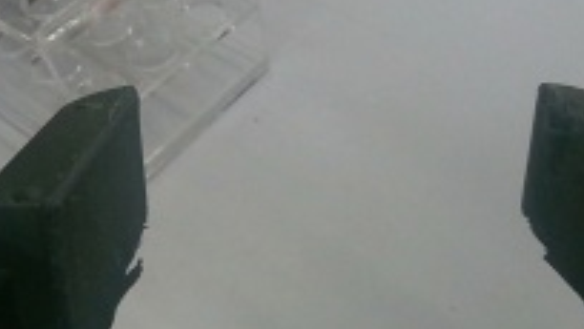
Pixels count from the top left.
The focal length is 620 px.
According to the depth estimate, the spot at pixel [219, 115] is 23.6 centimetres from the camera.
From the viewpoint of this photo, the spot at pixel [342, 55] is 25.0 centimetres away.
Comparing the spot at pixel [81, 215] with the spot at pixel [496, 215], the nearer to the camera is the spot at pixel [81, 215].
